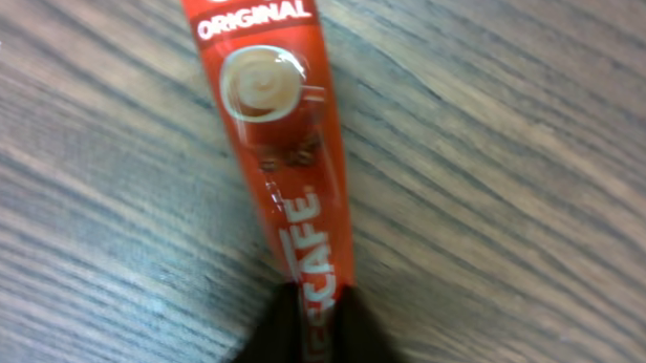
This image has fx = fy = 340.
- Give me the depth of the spot at pixel <602, 270>. A rough figure will do. Don't use digits.
- Eleven centimetres
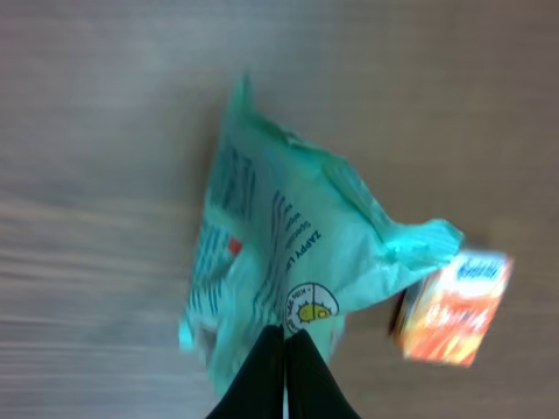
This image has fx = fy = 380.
- Give me the depth of the spot at pixel <531, 322>. A rough figure will do. Don't use digits.
- Twenty-seven centimetres
